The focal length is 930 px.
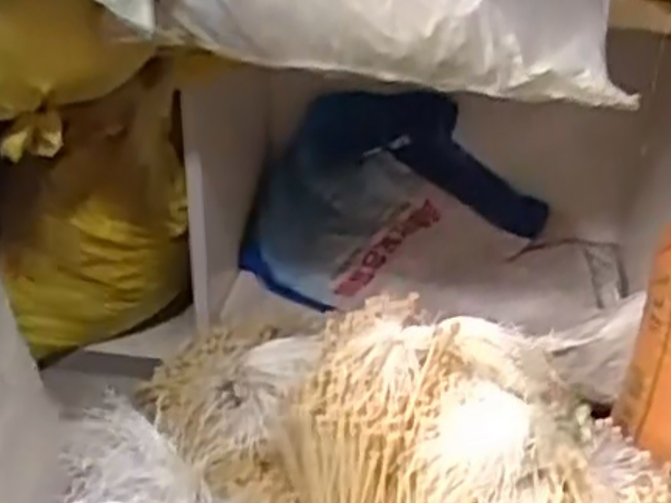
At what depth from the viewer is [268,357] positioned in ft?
4.484

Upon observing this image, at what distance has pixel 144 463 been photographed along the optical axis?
106.2 cm

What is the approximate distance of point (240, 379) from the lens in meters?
1.362

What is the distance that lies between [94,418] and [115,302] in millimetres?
597

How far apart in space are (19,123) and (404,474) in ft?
2.166

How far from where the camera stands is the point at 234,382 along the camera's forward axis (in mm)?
1360

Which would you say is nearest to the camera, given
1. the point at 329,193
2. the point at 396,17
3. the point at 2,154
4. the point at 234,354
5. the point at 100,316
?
the point at 396,17

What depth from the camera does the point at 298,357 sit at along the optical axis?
4.464ft

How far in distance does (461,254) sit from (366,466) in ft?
2.525

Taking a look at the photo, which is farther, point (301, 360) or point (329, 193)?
point (329, 193)

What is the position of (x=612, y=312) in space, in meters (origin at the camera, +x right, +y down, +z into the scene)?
(0.475, 0.104, 1.557)

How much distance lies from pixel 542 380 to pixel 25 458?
62.9 cm

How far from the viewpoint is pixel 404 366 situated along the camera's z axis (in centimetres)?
123.3

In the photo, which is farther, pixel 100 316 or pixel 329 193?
pixel 329 193

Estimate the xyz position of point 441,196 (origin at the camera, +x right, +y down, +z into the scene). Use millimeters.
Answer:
(215, -108, 1879)

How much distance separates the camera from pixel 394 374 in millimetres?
1216

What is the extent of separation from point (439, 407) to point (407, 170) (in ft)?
2.603

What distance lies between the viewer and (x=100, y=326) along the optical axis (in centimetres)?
167.9

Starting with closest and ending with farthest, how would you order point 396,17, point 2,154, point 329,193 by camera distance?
1. point 396,17
2. point 2,154
3. point 329,193

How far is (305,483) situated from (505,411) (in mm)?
285

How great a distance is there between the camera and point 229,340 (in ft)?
4.817

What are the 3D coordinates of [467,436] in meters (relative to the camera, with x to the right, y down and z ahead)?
(0.156, 0.219, 1.073)

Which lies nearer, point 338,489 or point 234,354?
point 338,489
